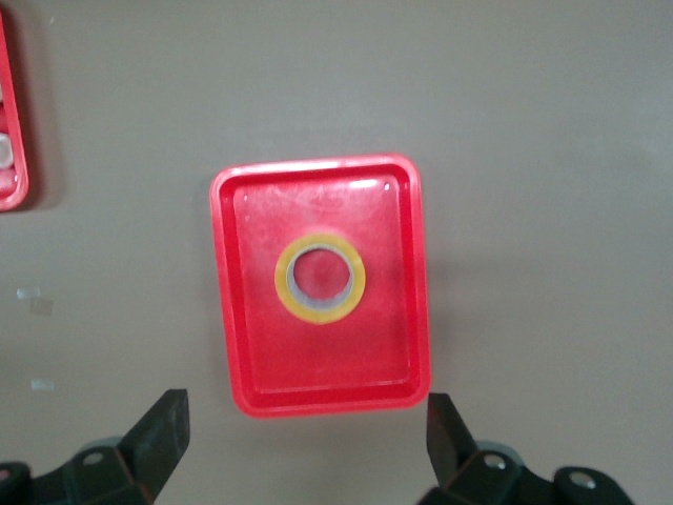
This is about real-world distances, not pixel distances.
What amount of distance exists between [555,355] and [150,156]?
2.002ft

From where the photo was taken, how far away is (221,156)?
0.531 meters

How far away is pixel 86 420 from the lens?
57.4 cm

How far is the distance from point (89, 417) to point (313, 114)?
0.525 metres

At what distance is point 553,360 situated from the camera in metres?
0.561

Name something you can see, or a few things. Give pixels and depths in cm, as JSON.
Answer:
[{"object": "tray", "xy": [253, 359], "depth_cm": 56.0}, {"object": "tape", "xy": [286, 276], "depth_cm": 50.1}]

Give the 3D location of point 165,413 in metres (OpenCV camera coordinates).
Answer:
(-0.056, 0.052, 0.131)

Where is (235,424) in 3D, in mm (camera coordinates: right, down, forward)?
(-147, 241, 574)

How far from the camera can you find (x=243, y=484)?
58.4 centimetres

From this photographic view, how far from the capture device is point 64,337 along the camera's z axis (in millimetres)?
560

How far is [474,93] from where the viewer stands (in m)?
0.520

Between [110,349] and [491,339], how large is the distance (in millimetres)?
527

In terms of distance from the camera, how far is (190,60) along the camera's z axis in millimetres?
517

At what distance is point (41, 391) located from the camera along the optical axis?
56.9cm

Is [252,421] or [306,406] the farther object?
[252,421]

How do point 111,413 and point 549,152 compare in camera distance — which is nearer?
point 549,152

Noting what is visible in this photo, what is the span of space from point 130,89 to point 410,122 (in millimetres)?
364
